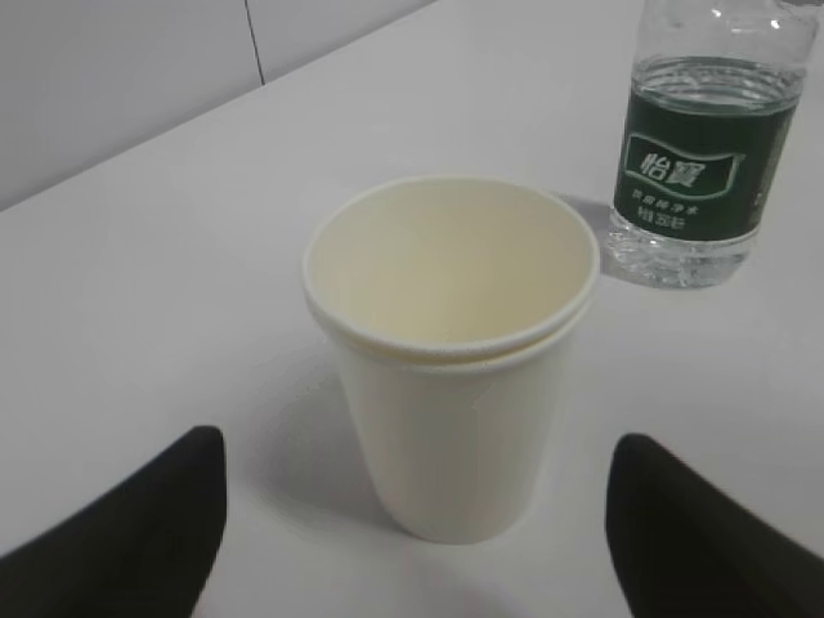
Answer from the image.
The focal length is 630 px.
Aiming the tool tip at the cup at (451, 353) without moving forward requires 0.006m to the right and 0.014m up.
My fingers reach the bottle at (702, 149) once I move 0.106m to the right, 0.035m up and 0.141m forward.
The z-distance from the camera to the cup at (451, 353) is 0.128m.
